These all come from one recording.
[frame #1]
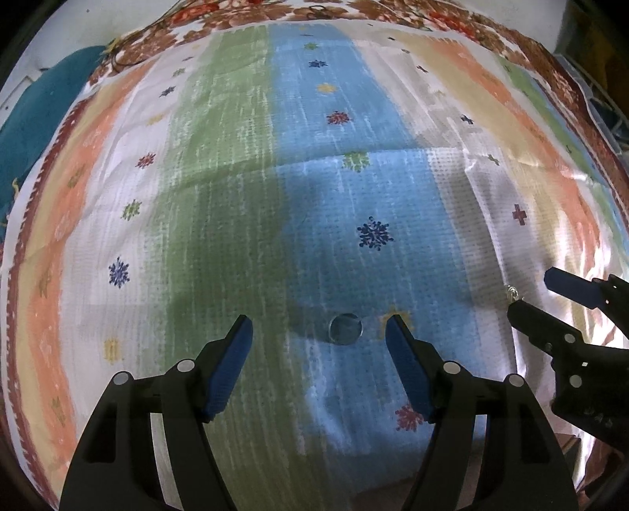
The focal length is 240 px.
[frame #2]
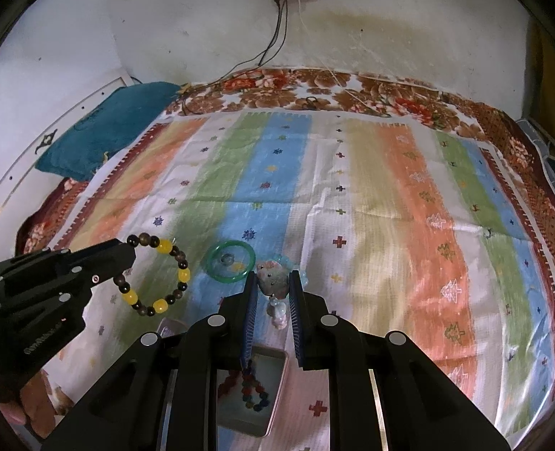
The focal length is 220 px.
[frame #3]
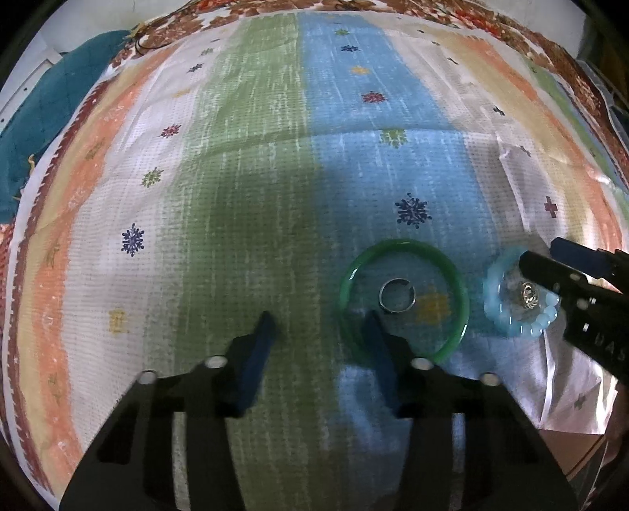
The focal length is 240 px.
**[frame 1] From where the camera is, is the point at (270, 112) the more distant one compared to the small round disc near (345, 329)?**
Yes.

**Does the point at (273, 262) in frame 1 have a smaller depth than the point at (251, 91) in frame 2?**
Yes.

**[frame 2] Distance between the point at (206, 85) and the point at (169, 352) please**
40.8 inches.

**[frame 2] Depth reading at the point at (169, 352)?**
2.5 inches.

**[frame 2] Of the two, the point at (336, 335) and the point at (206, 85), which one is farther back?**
The point at (206, 85).

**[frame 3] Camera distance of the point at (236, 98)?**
6.8 inches.

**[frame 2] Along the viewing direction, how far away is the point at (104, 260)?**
4.0 inches.

